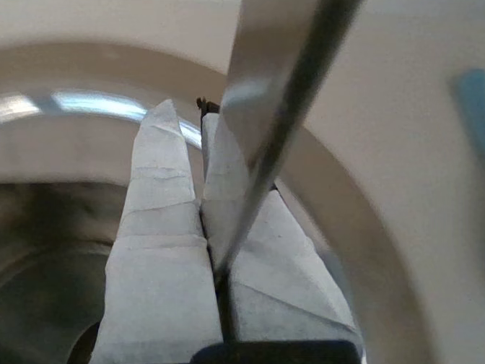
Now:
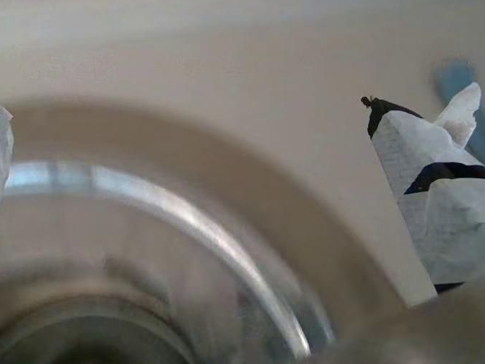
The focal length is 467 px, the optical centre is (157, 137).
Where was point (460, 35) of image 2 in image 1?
[481, 50]
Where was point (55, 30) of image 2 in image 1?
out of view
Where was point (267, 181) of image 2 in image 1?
[300, 143]
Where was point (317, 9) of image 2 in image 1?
[362, 4]
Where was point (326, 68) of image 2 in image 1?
[362, 58]
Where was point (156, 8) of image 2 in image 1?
out of view
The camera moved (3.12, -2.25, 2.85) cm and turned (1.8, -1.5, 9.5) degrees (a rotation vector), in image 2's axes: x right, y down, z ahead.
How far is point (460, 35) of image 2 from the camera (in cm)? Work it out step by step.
In image 1: (481, 50)
Lens distortion: small
Corrected for the turn = (481, 50) rotated by (-1.8, 1.5, -9.5) degrees = (479, 10)
Parallax in y = 10 - 35 = -25 px
Pixels from centre = 10 - 137 = -127 px
Depth = (focal length * move down - pixels from centre * move ahead) / parallax = (467 * (-2.25) - (-127) * 2.85) / (-25) = (-1050.75 - (-361.95)) / (-25) = -688.8 / (-25) = 27.6 cm
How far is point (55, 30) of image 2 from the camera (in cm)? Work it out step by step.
In image 1: out of view, so can't triangulate
Depth ~ 24.2 cm
